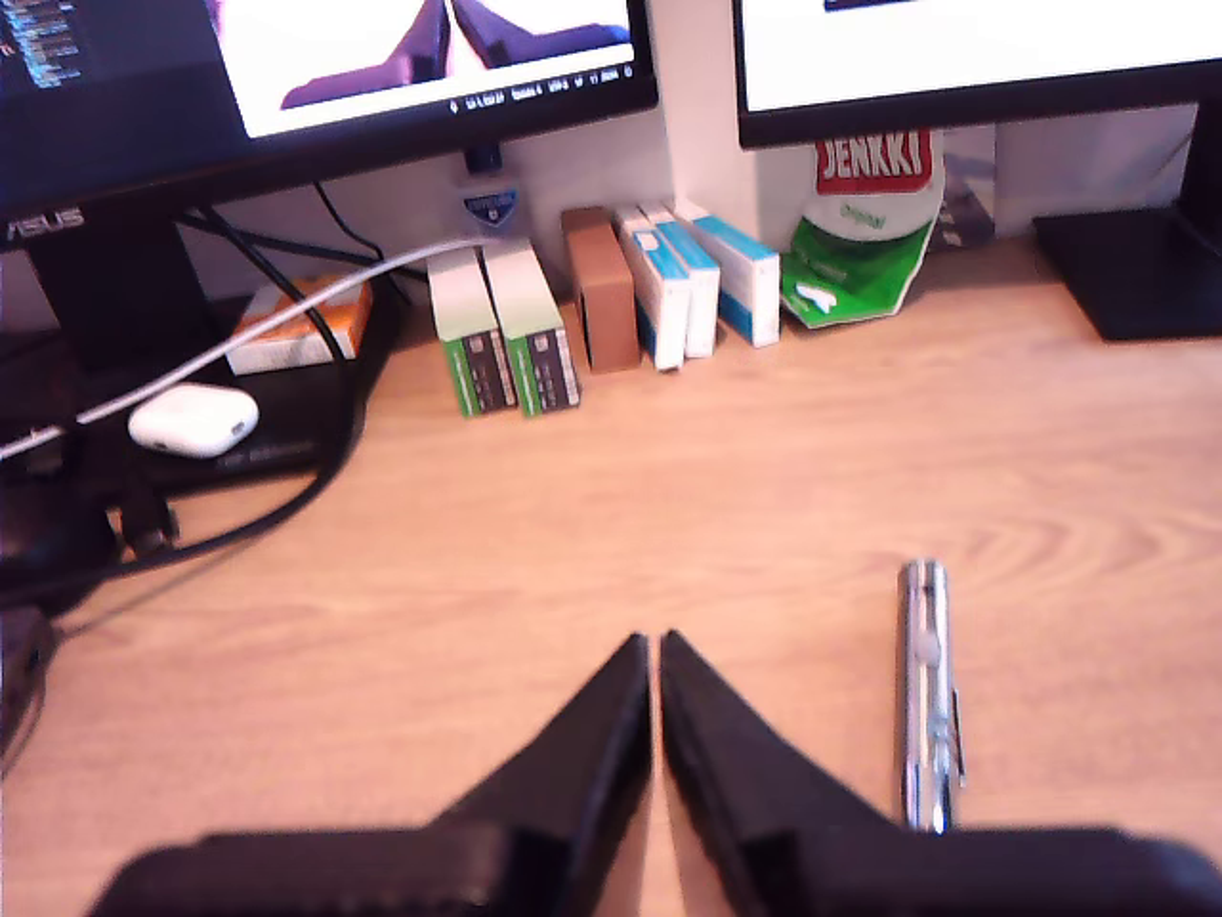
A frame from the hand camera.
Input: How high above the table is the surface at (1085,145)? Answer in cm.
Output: 5.1 centimetres
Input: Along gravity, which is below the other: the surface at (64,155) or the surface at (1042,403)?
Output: the surface at (1042,403)
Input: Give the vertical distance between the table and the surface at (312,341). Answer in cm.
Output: 3.4 centimetres
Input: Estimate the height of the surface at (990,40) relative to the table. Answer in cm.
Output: 14.3 centimetres
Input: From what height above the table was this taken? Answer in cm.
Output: 22.3 centimetres
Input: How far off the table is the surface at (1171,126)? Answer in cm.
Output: 5.7 centimetres
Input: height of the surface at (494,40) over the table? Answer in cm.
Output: 16.9 centimetres
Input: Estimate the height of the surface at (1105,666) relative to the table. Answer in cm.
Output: 0.0 centimetres
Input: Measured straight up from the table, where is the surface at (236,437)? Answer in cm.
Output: 2.1 centimetres
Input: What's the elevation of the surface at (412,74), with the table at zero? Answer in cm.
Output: 16.2 centimetres
